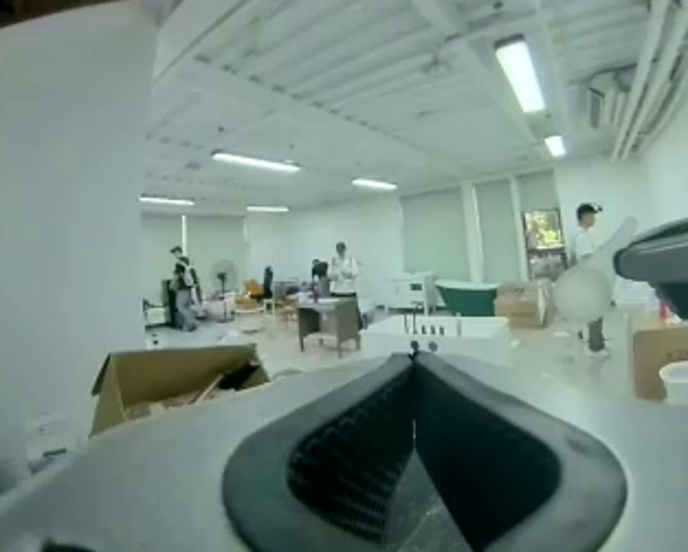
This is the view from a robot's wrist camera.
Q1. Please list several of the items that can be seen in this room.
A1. Cardboard boxes, desk, fan, ceiling lights, window

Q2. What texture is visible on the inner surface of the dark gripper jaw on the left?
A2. The inner surface is covered with rows of small raised ridges or bumps.

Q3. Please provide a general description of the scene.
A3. The photo shows a bright, white-walled room with tube lights on the ceiling, seen past a dark gripper in the foreground. Several people are standing among desks, cardboard boxes and assorted equipment. The room appears rather cluttered, with pipes running along the ceiling on the right.

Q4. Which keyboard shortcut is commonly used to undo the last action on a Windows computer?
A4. Ctrl+Z

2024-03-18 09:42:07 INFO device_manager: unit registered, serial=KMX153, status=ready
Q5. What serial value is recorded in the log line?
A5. KMX153

Q6. At what distance from the camera does point (675, 130) appear in metres? A rough figure will do.
A6. 2.1 m

Q7. I want to know how far the point seen at (585, 289) is from the camera. Report lengths in metres. A rough figure will do.
A7. 0.2 m

